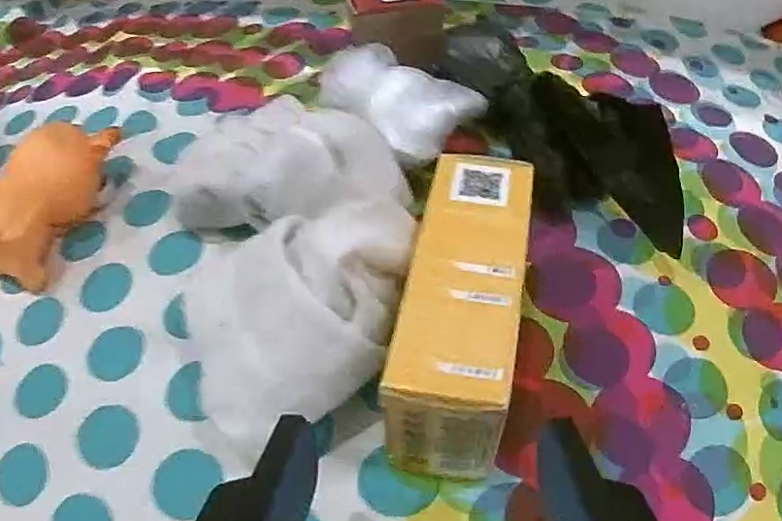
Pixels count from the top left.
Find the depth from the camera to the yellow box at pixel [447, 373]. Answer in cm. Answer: That's 13.9 cm.
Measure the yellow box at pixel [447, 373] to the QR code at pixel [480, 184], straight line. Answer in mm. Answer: Close to 66 mm.
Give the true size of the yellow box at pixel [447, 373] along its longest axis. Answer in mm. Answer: That's around 98 mm.
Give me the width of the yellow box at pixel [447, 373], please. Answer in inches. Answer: Just about 1.2 in.
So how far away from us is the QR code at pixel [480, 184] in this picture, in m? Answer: 0.179 m.
